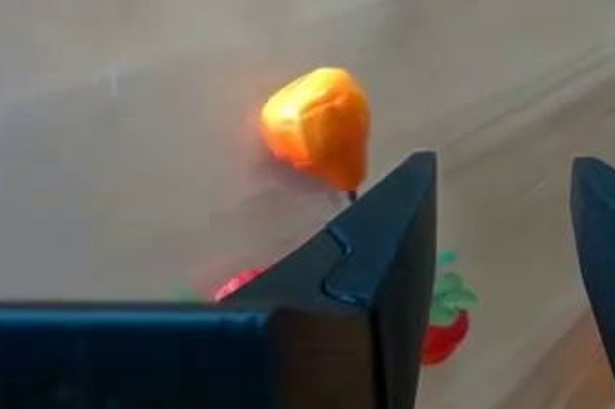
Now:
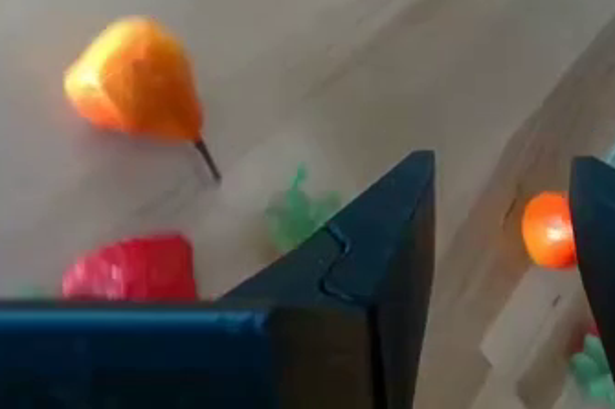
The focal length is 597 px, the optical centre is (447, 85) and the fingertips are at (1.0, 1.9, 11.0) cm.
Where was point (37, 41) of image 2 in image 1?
[245, 67]
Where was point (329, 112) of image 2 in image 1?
[471, 195]
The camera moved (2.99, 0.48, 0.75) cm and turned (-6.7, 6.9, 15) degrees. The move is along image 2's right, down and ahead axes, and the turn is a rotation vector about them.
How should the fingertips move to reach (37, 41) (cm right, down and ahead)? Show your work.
Match in image 1: (245, 67)
Lens distortion: small
Corrected for the turn = (245, 67) rotated by (6.7, -6.9, -15) degrees = (153, 61)
Disparity in x = 153 − 37 = 116 px
Pixels from centre = 153 − 447 = -294 px
Depth = (focal length × move right − pixels from centre × move ahead) / disparity = (597 × 2.99 − (-294) × 0.75) / 116 = (1785.03 − (-220.5)) / 116 = 2005.53 / 116 = 17.3 cm
Right of the camera = (x − centre x) × depth / focal length = (37 − 447) × 17.3 / 597 = -11.9 cm
Down from the camera = (y − centre y) × depth / focal length = (41 − 85) × 17.3 / 597 = -1.3 cm
From the fingertips = (right, down, depth) − fingertips = (-11.9, -1.3, 17.3) − (1.0, 1.9, 11.0) = (-12.9, -3.2, 6.3) cm
Would closing now pinch that exact spot? no
